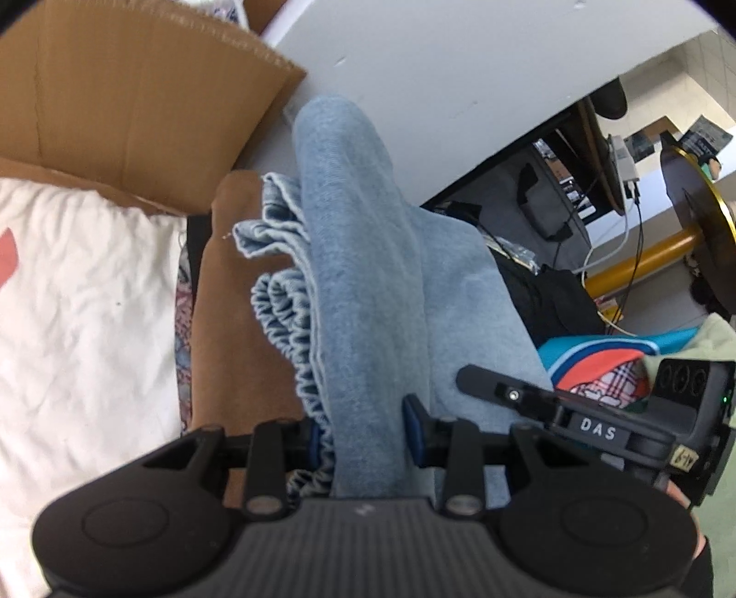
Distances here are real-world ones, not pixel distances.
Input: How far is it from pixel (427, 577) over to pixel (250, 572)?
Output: Around 2.7 cm.
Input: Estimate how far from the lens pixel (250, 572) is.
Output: Estimated at 4.0 cm.
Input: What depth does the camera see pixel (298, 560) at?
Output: About 4.4 cm.
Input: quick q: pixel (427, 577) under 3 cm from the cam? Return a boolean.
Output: false
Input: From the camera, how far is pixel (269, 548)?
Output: About 4.6 cm from the camera.
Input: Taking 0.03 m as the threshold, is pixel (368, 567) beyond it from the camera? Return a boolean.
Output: true
